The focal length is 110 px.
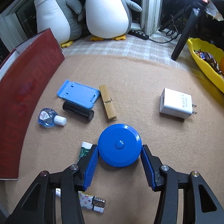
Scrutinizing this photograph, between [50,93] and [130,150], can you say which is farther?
[50,93]

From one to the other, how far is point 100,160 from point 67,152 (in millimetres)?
50

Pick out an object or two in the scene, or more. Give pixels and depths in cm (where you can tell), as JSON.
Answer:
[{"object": "round blue tape measure", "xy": [118, 136], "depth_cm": 12.2}, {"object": "yellow fruit tray", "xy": [222, 80]}, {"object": "blue phone stand", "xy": [78, 94], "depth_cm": 17.4}, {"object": "box", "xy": [15, 103]}]

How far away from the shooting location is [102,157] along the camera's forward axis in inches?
4.62

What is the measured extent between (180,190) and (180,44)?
280 millimetres

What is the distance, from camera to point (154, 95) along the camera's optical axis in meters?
0.162

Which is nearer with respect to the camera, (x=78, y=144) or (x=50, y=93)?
(x=78, y=144)

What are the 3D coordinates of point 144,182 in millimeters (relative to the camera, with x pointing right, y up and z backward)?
(40, -90, -110)

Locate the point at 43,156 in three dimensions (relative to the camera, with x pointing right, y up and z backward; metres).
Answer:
(-0.115, -0.070, -0.139)

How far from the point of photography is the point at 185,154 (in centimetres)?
11.6

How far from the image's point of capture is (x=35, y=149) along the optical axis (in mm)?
145

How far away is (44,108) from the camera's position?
0.178 metres

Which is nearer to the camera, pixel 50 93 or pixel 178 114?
pixel 178 114

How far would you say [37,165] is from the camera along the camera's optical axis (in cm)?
13.2

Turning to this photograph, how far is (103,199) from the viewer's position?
0.338 ft

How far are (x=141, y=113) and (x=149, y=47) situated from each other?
194mm

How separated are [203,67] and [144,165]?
21.7 centimetres

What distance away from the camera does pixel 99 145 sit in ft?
0.403
